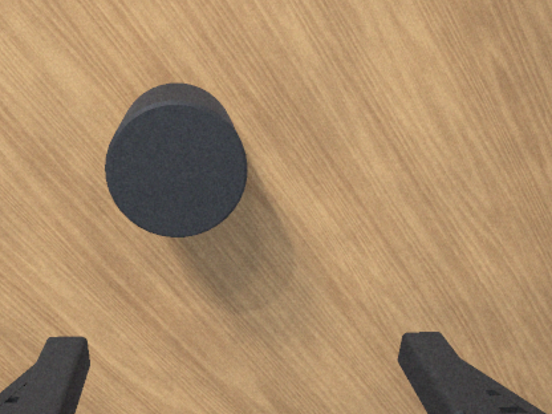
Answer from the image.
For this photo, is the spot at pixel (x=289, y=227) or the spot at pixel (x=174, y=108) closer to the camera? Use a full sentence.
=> Between the spot at pixel (x=289, y=227) and the spot at pixel (x=174, y=108), the one more in the foreground is the spot at pixel (x=174, y=108).
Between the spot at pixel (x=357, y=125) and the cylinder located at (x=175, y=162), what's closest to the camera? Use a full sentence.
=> Between the spot at pixel (x=357, y=125) and the cylinder located at (x=175, y=162), the one closer to the camera is the cylinder located at (x=175, y=162).
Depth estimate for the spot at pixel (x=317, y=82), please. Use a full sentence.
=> Measured from the camera, the spot at pixel (x=317, y=82) is 21 cm away.
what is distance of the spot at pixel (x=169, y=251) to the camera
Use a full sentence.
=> The estimated depth of the spot at pixel (x=169, y=251) from the camera is 22 cm.
